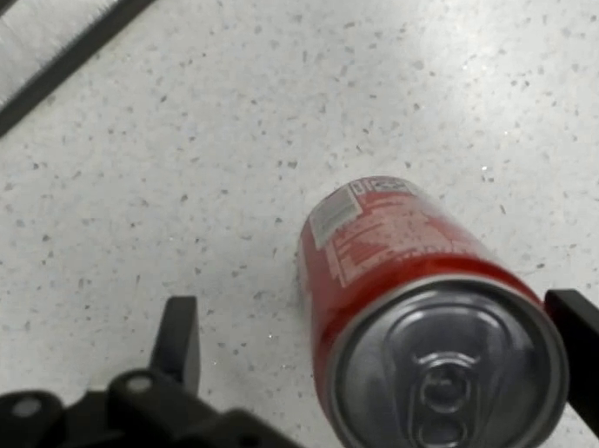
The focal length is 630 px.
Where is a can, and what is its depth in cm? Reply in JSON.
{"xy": [438, 346], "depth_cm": 13.9}
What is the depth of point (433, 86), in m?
0.22
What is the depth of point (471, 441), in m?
0.14
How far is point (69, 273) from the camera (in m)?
0.24
